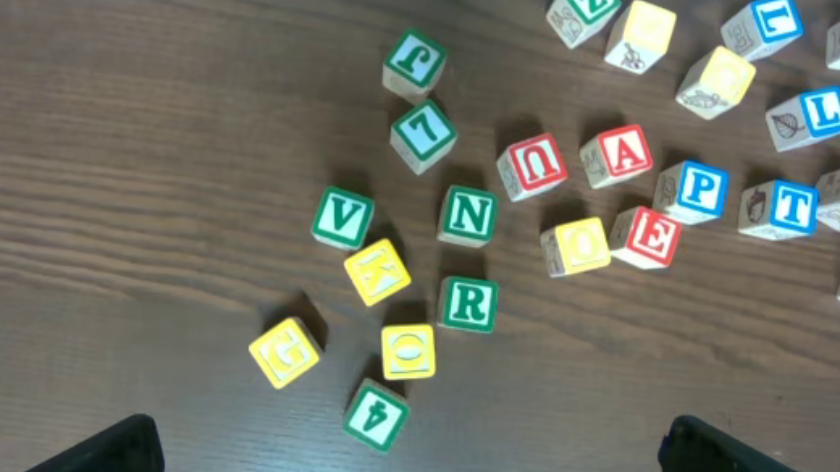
the yellow-edged block located at (283, 349) breadth: 3.2 cm
the yellow block located at (377, 270) width, estimated: 3.0 cm
the yellow-edged block located at (283, 349) depth from viewpoint: 29.8 cm
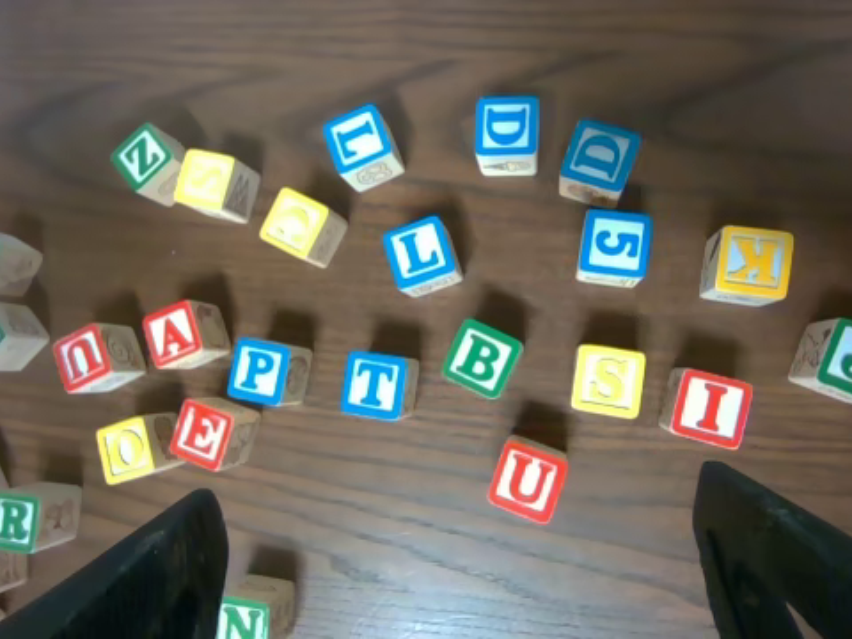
the blue block located at (373, 391) breadth: 3.0 cm
the blue block located at (373, 391) depth from viewpoint: 28.1 cm
